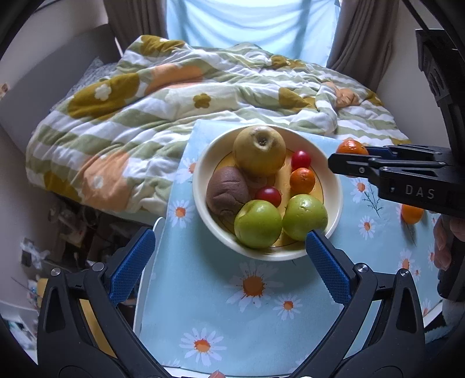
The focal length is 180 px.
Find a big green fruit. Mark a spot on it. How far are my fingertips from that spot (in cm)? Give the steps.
Where the fingertips would meet: at (230, 224), depth ≈ 13.1 cm
Big green fruit: at (257, 223), depth ≈ 16.8 cm
Forward = object depth − fingertip depth = 16.8 − 13.1 = 3.7 cm
Right of the fingertips ≈ 2.6 cm
Down from the fingertips ≈ 1.0 cm
Total distance = √(forward² + right² + down²) = √(3.7² + 2.6² + 1.0²) = 4.6 cm
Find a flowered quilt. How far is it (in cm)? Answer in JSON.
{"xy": [109, 150], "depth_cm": 52.2}
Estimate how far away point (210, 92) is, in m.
0.620
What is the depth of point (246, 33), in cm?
104.5
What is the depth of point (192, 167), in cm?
26.8
